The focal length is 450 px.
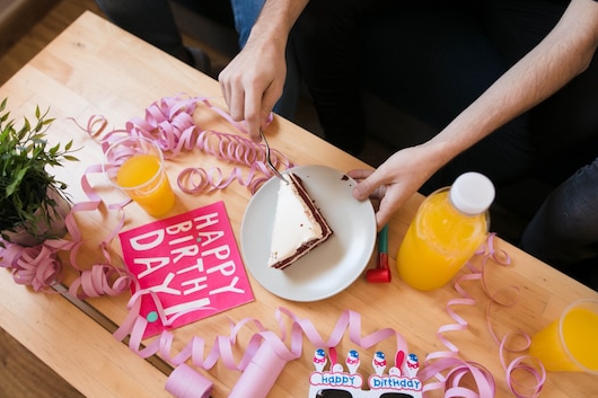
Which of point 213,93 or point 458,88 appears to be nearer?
point 213,93

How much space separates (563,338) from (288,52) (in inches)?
40.8

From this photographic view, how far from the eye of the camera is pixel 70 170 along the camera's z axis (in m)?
1.04

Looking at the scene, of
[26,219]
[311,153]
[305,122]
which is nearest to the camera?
[26,219]

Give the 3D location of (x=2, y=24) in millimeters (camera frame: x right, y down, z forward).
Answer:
(-1327, -784, 2015)

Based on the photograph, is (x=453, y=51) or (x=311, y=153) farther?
(x=453, y=51)

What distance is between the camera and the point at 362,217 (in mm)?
935

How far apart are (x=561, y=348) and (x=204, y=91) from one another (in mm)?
922

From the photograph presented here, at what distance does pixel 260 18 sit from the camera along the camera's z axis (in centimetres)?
103

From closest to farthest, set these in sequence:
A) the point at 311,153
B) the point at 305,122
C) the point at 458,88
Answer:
the point at 311,153 → the point at 458,88 → the point at 305,122

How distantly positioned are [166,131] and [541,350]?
887 mm

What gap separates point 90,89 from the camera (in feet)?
3.69

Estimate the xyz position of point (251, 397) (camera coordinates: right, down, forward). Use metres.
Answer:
(-0.08, 0.35, 0.80)

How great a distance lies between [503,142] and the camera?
4.23 ft

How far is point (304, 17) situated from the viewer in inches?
52.3

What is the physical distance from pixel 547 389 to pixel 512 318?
0.44 feet

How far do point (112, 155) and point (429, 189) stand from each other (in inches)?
39.4

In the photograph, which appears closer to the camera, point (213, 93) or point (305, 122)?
point (213, 93)

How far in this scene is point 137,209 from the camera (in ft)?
3.27

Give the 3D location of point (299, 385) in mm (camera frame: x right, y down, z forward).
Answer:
(1, 345, 834)

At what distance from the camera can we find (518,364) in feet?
2.76

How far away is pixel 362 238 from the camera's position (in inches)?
36.2

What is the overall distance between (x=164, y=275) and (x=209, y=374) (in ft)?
0.73
